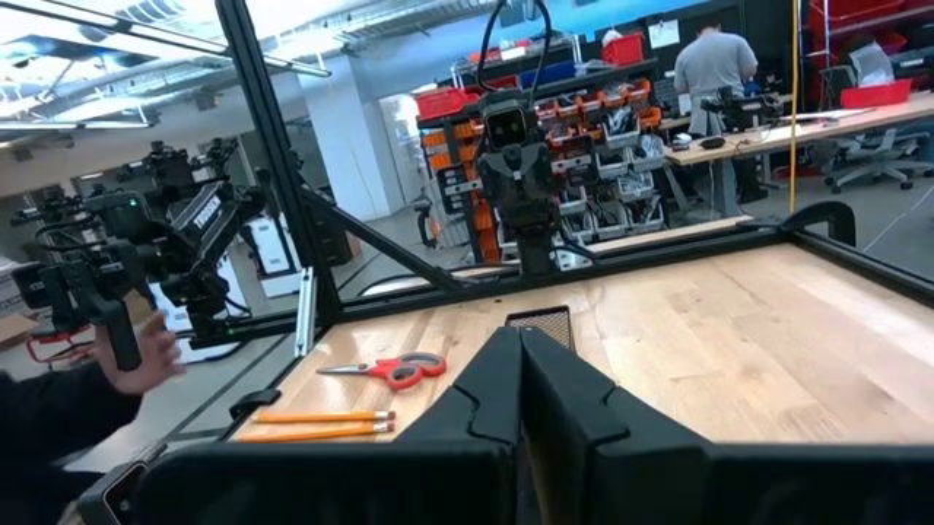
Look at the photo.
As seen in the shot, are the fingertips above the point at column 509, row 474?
Yes.

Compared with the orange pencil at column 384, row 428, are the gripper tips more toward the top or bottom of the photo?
The gripper tips are closer to the top edge than the orange pencil at column 384, row 428.

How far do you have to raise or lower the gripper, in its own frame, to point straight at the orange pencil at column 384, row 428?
Move 25.5 centimeters down.

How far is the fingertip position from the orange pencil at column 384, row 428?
Around 38.7 centimeters to the orange pencil at column 384, row 428.

